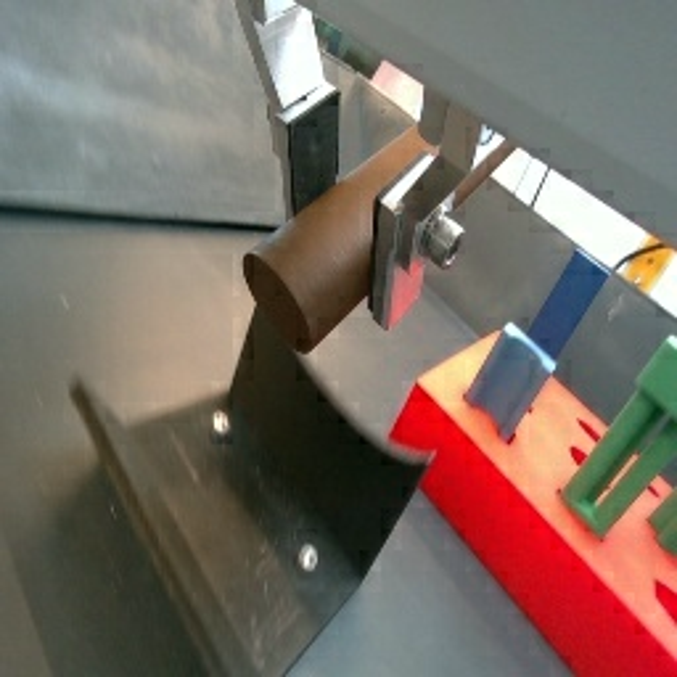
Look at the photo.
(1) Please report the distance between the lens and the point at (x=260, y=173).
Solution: 47.4 cm
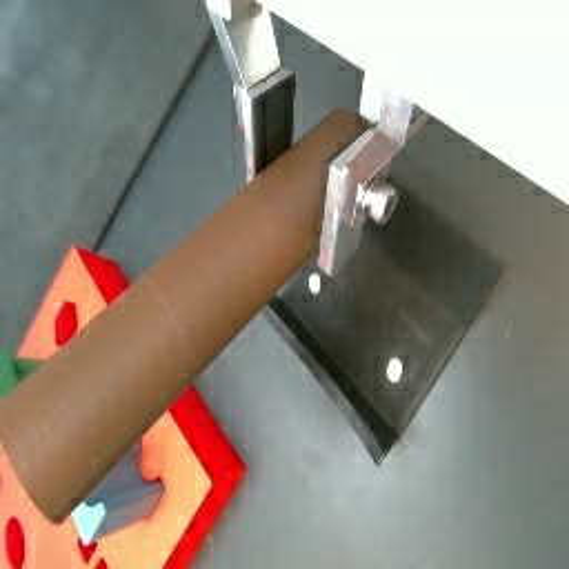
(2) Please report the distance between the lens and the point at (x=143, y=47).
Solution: 35.2 cm
